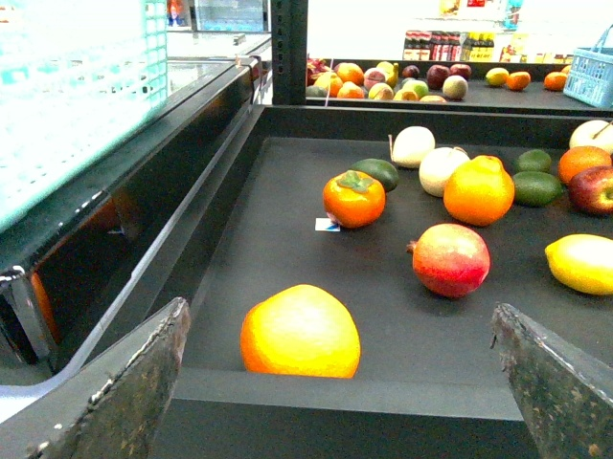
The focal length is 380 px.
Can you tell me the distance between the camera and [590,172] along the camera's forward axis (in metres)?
0.612

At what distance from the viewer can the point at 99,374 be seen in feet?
0.228

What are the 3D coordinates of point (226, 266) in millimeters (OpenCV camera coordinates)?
(-101, 43, 490)

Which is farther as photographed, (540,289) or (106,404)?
(540,289)

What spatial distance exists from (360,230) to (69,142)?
399 mm

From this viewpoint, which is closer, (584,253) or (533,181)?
(584,253)

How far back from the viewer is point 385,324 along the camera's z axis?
0.405 metres

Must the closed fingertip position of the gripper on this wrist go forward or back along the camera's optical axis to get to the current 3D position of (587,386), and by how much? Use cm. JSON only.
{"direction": "back", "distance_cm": 3.2}

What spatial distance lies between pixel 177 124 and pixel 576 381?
1.411 feet

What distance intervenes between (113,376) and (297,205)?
0.580m

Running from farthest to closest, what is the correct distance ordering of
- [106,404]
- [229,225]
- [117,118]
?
[229,225] → [117,118] → [106,404]

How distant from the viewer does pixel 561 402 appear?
0.076m

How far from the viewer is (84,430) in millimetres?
61

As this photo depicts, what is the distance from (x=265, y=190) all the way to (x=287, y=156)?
16.4cm

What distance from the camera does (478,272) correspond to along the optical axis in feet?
1.339

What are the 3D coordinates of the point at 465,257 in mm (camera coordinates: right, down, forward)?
(170, 26, 406)

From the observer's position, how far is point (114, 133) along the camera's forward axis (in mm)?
336

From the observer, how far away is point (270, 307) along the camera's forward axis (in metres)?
0.315

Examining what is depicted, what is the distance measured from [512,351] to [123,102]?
0.369 meters

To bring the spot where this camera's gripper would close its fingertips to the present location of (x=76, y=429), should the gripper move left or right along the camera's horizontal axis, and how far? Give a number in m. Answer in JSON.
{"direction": "left", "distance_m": 0.045}

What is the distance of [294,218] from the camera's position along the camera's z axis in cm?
60.8

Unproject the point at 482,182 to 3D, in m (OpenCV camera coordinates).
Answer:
(0.255, -0.074, 0.549)

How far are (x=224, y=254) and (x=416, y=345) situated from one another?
0.882ft

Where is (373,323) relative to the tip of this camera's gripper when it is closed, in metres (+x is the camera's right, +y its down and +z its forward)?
(0.063, 0.075, 0.305)

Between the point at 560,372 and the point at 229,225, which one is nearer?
the point at 560,372

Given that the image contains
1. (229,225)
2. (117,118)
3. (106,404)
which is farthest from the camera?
(229,225)

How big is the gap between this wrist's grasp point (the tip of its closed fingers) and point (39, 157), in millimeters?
243
